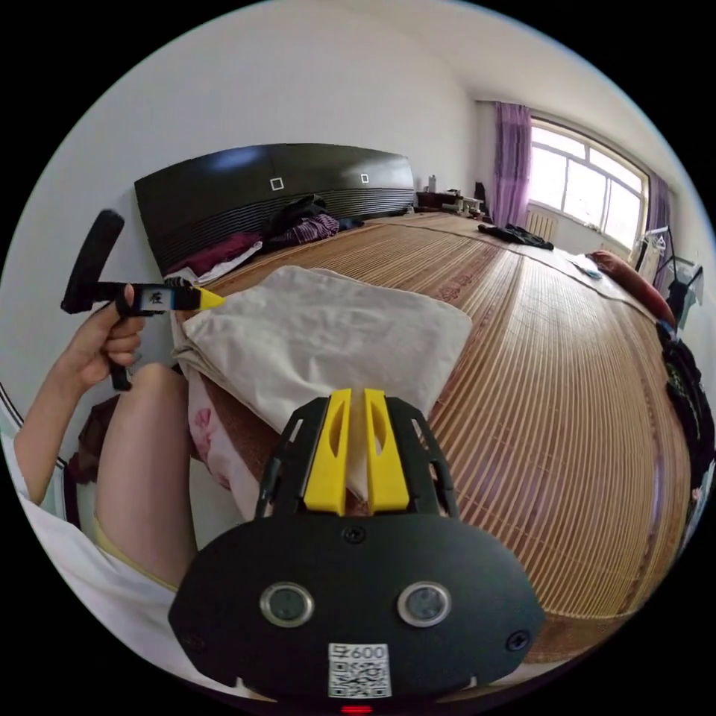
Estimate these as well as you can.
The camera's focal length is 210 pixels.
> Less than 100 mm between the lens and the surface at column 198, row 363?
No.
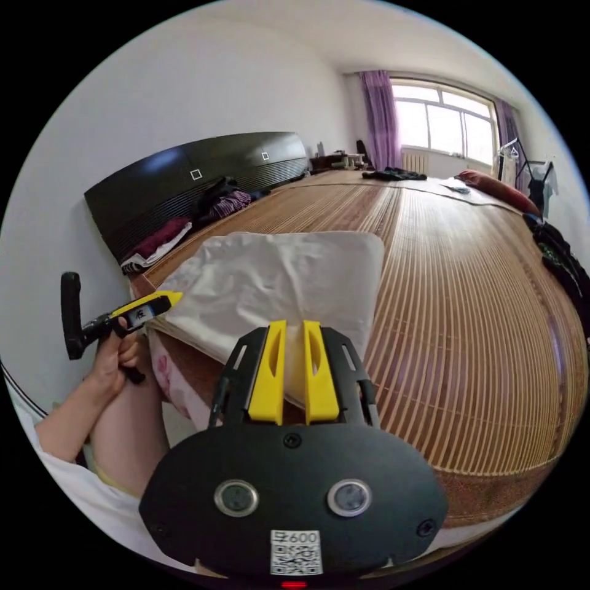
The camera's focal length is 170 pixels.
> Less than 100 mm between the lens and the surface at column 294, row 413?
No.
